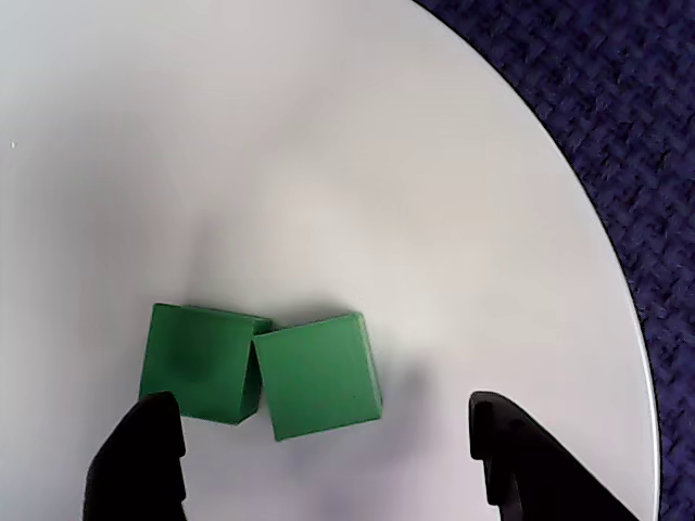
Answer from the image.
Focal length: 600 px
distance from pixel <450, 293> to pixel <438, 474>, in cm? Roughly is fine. Straight line: 4 cm.
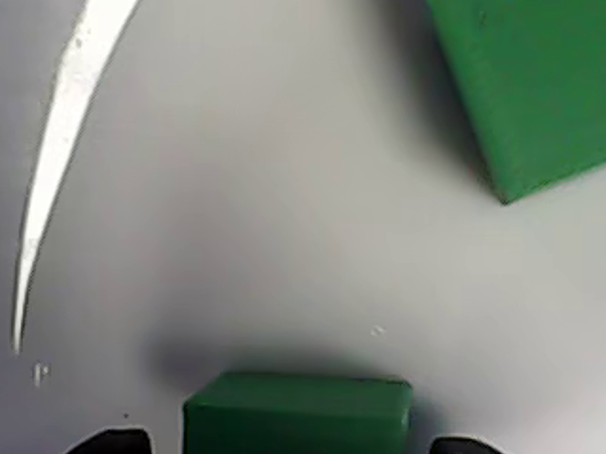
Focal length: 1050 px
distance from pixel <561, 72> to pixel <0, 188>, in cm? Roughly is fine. Straight line: 6 cm.
